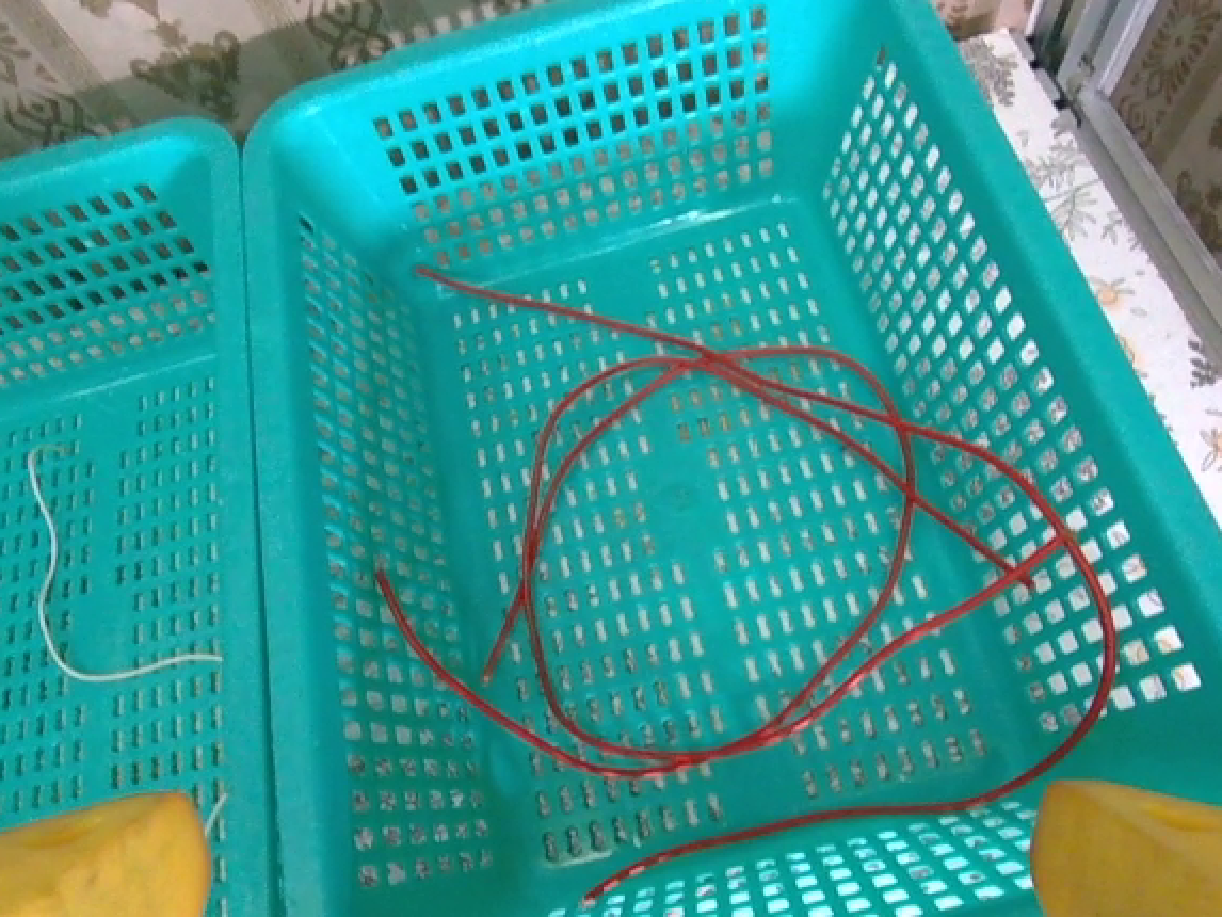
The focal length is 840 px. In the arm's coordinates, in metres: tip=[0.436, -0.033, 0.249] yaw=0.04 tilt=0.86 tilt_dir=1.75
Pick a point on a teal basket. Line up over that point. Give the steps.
Teal basket: pixel (724, 171)
Going straight down, the gripper lands at: (714, 858)
Gap right in the picture ≈ 0.024 m
Gap up in the picture ≈ 0.295 m
Picture right, in the arm's axes = (cos(yaw), sin(yaw)) = (cos(0.04), sin(0.04)) = (0.999, 0.040)
Picture up, in the arm's axes = (-sin(yaw), cos(yaw)) = (-0.040, 0.999)
Move = gap right × picture right + gap up × picture up = 0.024 × (0.999, 0.040) + 0.295 × (-0.040, 0.999) = (0.012, 0.296) m
Goal = tip + move = (0.436, -0.033) + (0.012, 0.296) = (0.448, 0.263) m
Distance to move = √(0.012² + 0.296²) = 0.296 m
Lined up already (within 0.02 m)? 0.296 ≥ 0.02, so no
